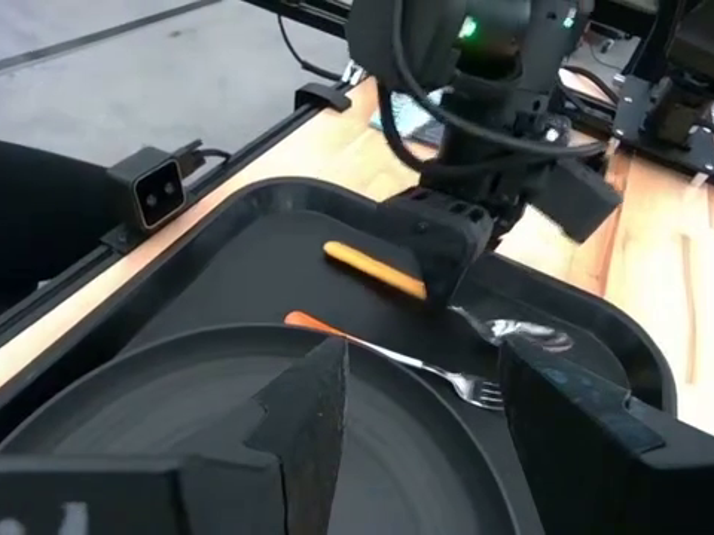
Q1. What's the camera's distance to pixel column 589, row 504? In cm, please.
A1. ~6.8 cm

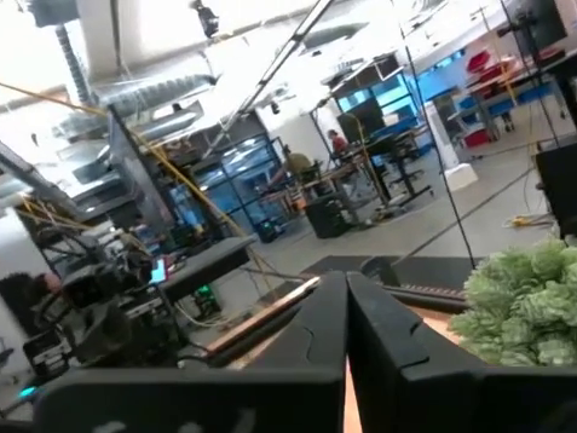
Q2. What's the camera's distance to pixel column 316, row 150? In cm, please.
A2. ~544.3 cm

